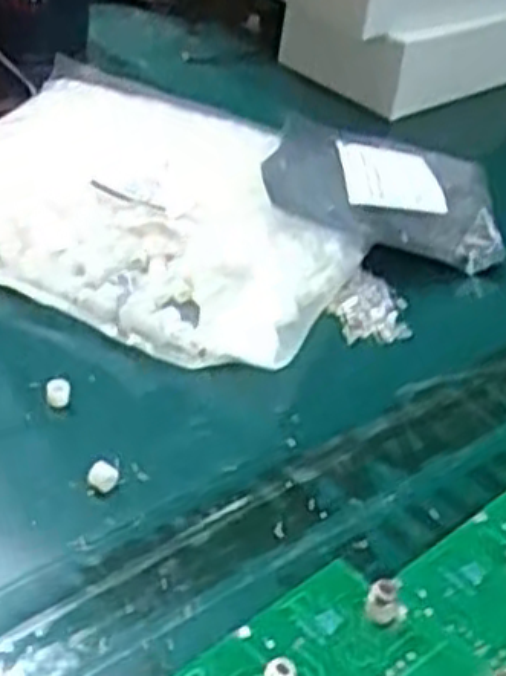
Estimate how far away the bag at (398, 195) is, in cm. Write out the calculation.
Opposite edges: (261, 166), (505, 246)
True size ≈ 14.5 cm
Size in pixels = √((505 − 261)² + (246 − 166)²) = 257 px
Focal length ≈ 1050 px
Depth = focal length × true size ÷ size in pixels = 1050 × 14.5 ÷ 257 = 59.2 cm
